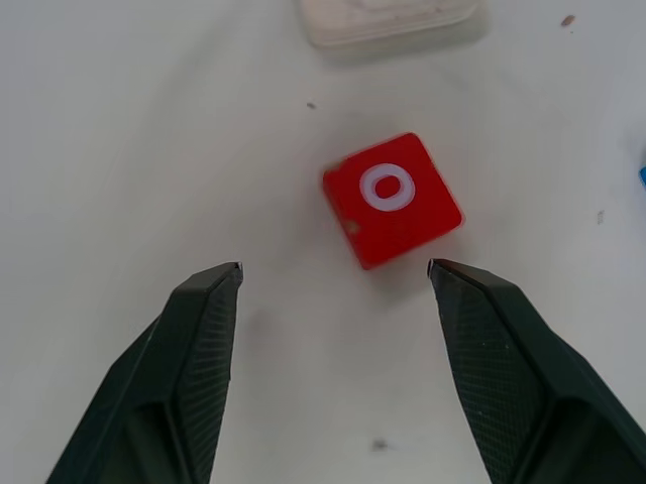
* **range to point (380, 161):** 11 centimeters.
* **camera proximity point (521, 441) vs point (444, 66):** Point (521, 441).
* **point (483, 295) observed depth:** 7 centimeters.
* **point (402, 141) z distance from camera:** 12 centimeters.
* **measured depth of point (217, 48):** 14 centimeters.
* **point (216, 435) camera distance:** 8 centimeters.
